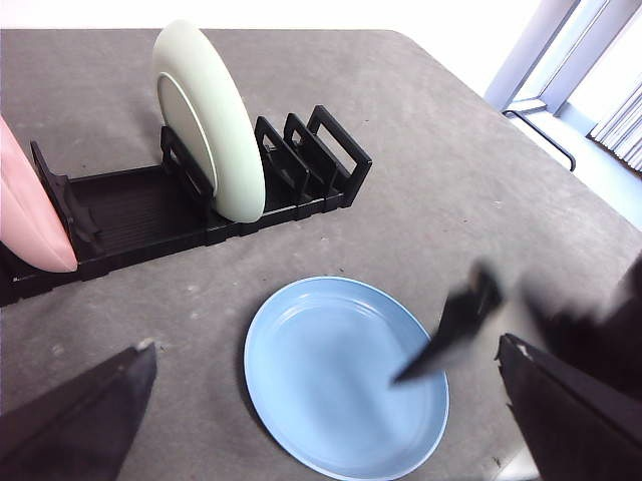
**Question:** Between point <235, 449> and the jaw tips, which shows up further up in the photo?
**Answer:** The jaw tips

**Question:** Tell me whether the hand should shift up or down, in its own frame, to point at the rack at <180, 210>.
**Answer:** Down

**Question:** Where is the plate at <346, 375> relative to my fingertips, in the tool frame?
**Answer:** Right: 16mm, down: 201mm, forward: 257mm

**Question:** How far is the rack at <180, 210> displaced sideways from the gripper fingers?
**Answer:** Left: 165mm

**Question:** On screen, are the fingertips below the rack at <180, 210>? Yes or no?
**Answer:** Yes

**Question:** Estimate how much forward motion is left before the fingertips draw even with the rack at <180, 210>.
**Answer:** Roughly 376mm

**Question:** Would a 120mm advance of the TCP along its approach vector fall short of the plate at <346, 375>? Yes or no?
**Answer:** Yes

